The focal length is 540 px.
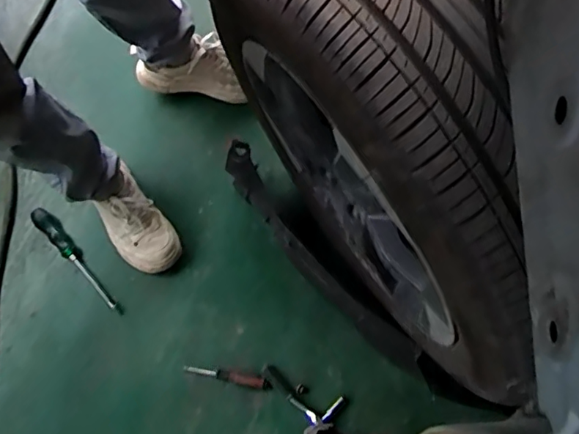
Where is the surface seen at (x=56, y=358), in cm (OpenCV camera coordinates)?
(-40.2, 24.5, 93.8)

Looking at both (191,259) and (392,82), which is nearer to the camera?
(392,82)

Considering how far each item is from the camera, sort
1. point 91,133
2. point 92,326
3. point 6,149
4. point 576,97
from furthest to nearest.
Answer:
1. point 92,326
2. point 91,133
3. point 6,149
4. point 576,97

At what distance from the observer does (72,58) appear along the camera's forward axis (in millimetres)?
1117

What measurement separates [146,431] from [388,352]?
429 millimetres

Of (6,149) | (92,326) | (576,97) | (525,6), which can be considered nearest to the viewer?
(576,97)

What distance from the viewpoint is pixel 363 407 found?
2.967 feet

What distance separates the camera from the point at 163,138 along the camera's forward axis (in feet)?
3.579

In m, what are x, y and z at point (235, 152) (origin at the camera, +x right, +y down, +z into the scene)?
(-0.094, -0.112, 0.945)

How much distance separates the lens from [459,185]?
1.328ft

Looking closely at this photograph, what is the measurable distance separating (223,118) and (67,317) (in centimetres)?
48.2

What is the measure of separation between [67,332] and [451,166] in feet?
2.605

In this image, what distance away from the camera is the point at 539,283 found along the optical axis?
210 millimetres

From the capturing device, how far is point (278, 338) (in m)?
0.949

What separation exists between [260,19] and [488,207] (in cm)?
26.3

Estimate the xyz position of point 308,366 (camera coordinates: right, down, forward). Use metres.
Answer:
(0.033, 0.255, 0.925)

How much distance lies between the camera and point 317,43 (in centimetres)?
43.1

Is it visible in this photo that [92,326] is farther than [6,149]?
Yes

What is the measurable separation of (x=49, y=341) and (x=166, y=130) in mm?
453

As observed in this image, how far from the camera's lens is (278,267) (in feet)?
3.222

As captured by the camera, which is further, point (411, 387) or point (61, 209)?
point (61, 209)

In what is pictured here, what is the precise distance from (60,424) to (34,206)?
15.79 inches

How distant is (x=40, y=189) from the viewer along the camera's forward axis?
3.468ft
